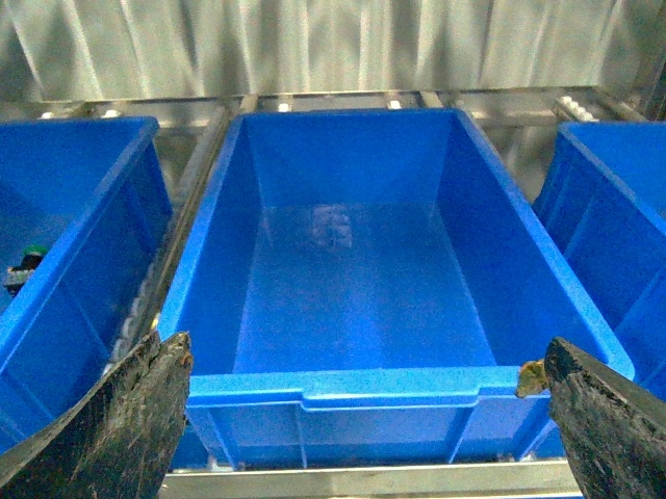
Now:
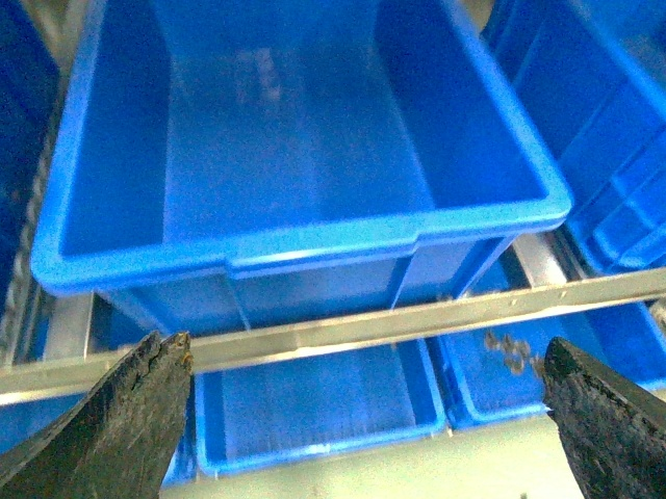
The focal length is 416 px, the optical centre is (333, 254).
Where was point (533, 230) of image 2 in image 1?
hidden
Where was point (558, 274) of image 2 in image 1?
hidden
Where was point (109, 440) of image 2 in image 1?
on the gripper
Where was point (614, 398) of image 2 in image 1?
on the gripper
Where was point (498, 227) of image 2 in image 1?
hidden
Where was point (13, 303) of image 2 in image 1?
hidden
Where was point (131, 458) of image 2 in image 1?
on the gripper
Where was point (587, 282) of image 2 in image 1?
hidden
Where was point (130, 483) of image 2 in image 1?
on the gripper
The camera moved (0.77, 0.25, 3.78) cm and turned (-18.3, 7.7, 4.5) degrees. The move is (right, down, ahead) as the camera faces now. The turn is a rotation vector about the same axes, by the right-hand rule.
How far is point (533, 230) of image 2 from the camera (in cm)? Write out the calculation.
In image 1: hidden, so can't triangulate
Estimated depth ≈ 28.6 cm
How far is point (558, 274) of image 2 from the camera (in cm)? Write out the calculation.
In image 1: hidden, so can't triangulate
Estimated depth ≈ 42.7 cm
